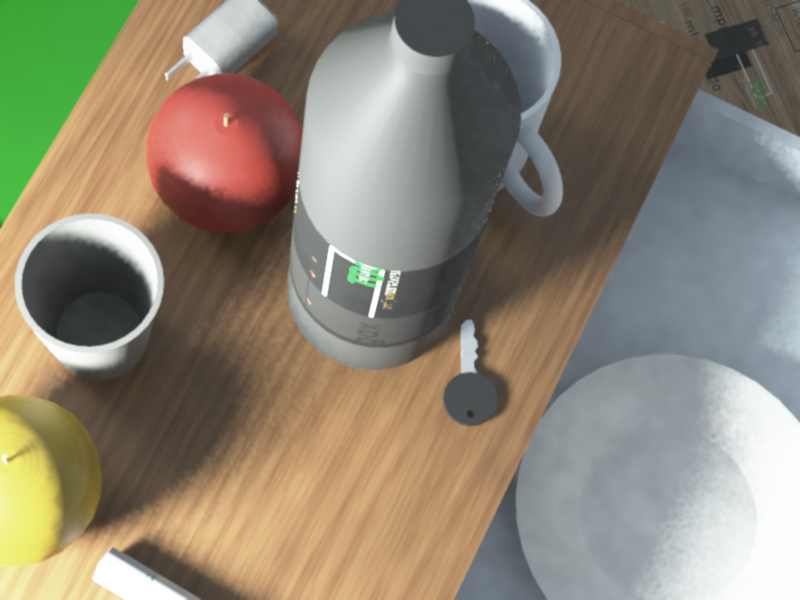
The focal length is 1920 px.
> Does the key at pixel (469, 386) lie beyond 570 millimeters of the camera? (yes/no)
yes
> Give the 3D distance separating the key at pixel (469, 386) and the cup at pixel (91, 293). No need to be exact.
approx. 199 millimeters
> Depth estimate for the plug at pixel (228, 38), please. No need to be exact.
approx. 1014 millimeters
